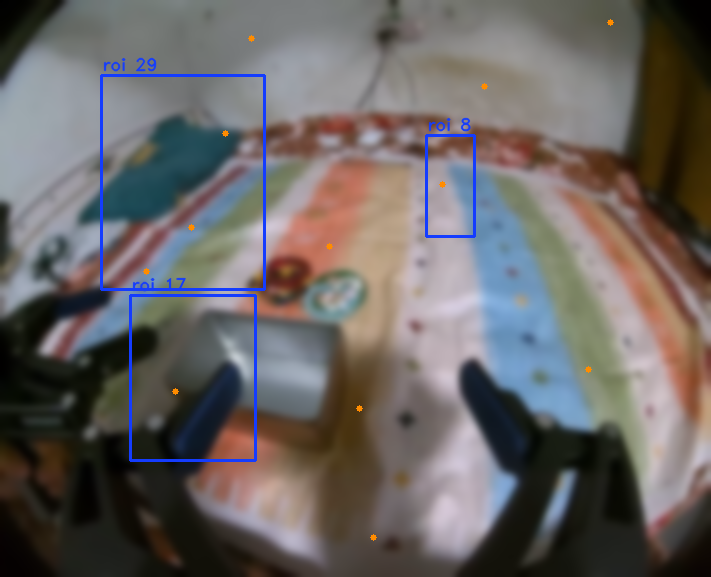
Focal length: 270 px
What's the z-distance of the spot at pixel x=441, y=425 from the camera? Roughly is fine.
Depth: 21 centimetres.

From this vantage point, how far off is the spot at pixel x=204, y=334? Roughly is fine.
Maybe 24 centimetres.

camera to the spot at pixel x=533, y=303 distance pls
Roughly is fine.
Somewhere near 31 centimetres.

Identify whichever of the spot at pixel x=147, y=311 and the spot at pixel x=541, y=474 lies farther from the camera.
It's the spot at pixel x=147, y=311.

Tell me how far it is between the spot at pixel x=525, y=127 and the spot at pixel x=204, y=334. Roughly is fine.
Estimated: 123 centimetres.

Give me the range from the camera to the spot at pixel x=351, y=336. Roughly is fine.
30 centimetres or so.

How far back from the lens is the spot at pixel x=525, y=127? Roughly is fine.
About 79 centimetres from the camera.

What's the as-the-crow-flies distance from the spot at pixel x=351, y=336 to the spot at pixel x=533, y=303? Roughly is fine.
25 centimetres

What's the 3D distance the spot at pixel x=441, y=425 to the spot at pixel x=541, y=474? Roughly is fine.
About 18 centimetres.

